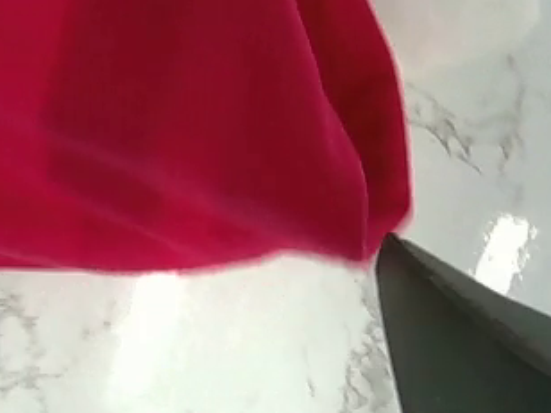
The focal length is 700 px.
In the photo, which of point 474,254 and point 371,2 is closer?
point 371,2

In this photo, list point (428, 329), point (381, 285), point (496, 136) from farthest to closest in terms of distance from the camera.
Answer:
1. point (496, 136)
2. point (381, 285)
3. point (428, 329)

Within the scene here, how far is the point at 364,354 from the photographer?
28.2 cm

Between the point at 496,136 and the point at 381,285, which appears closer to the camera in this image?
the point at 381,285

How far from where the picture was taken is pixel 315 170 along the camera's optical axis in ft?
0.55

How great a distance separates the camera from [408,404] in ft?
0.45

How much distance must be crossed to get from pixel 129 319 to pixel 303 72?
15.9 cm

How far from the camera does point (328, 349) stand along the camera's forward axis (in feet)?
0.93

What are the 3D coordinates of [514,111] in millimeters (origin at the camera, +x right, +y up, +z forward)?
(82, 33, 255)

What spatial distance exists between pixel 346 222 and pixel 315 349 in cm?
12.6

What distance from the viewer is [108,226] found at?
191 mm

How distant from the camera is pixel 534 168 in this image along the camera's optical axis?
26.0 centimetres

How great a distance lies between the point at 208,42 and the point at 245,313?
0.14 meters

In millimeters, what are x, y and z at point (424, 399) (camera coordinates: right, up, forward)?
(25, -33, 127)

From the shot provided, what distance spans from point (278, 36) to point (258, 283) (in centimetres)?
13.6

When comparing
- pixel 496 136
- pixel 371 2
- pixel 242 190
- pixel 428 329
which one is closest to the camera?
pixel 428 329

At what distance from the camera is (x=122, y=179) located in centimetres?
17.9

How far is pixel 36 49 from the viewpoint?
167 millimetres

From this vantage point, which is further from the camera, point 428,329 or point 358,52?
point 358,52

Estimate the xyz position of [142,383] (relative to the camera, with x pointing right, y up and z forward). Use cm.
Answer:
(-5.6, -7.4, 29.2)

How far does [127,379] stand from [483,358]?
216 millimetres

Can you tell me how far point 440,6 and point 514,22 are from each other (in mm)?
25

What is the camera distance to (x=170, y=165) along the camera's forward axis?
0.17 meters
